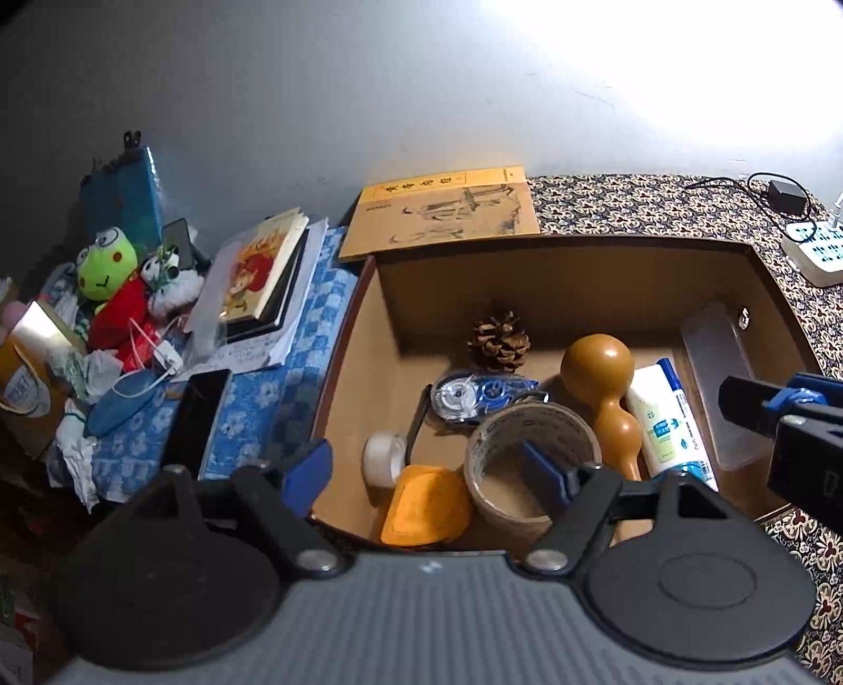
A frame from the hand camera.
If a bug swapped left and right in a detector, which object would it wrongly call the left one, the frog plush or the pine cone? the pine cone
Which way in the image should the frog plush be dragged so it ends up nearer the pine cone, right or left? right
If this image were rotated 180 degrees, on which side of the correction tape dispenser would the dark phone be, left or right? right
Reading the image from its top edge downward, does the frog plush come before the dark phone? yes
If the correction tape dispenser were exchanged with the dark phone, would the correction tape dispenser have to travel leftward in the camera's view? yes
